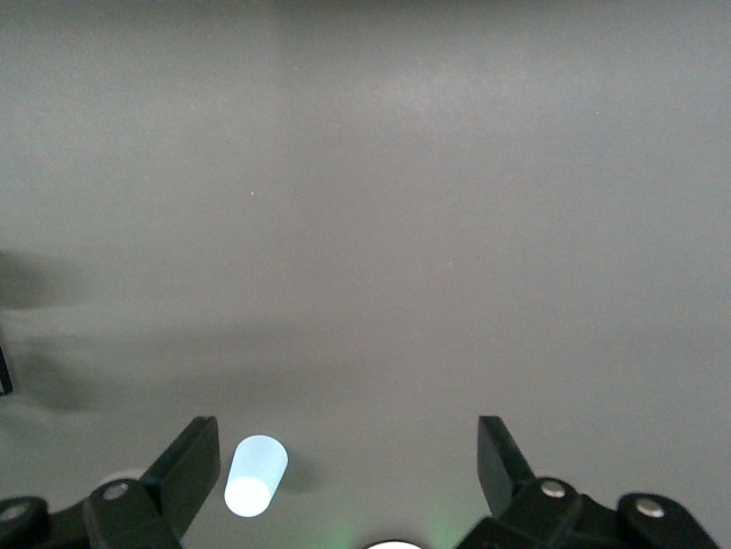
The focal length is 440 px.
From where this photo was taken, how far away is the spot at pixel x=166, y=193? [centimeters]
about 55.2 centimetres

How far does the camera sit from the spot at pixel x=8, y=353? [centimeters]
about 59.0 centimetres

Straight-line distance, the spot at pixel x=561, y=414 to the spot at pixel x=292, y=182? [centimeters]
about 49.8 centimetres

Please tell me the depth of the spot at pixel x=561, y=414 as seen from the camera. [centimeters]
about 63.8 centimetres

